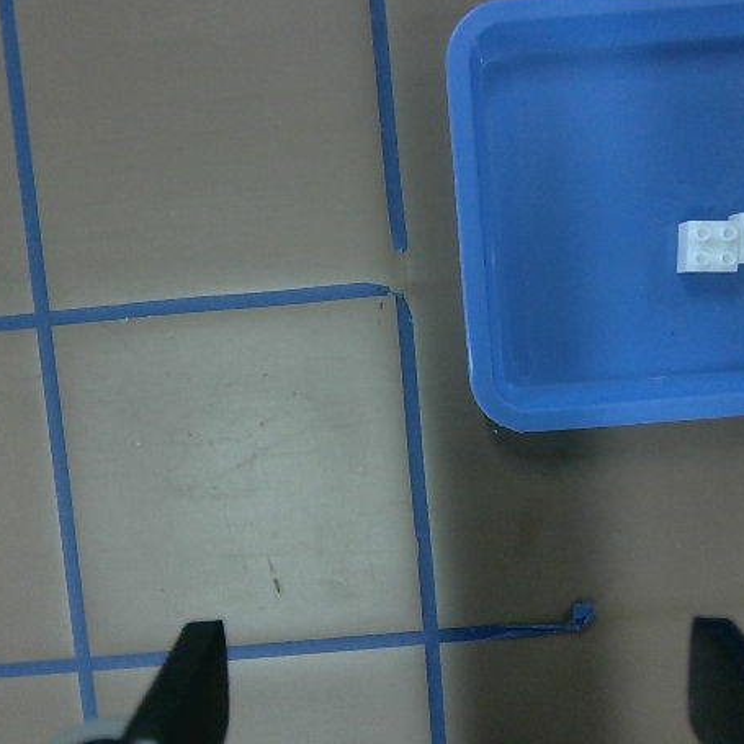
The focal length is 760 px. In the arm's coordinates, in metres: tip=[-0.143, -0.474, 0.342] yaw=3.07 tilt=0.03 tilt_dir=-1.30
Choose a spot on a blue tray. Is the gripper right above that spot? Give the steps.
Blue tray: pixel (618, 115)
Where the gripper would land: (428, 401)
Gap right in the picture ≈ 0.127 m
Gap up in the picture ≈ 0.187 m
Picture right, in the arm's axes = (cos(yaw), sin(yaw)) = (cos(3.07), sin(3.07)) = (-0.997, 0.072)
Picture up, in the arm's axes = (-sin(yaw), cos(yaw)) = (-0.072, -0.997)
Move = gap right × picture right + gap up × picture up = 0.127 × (-0.997, 0.072) + 0.187 × (-0.072, -0.997) = (-0.140, -0.177) m
New position = tip + move = (-0.143, -0.474) + (-0.140, -0.177) = (-0.283, -0.651) m
Length of the move = √((-0.140)² + (-0.177)²) = 0.226 m
Lined up (within 0.02 m)? 0.226 ≥ 0.02, so no
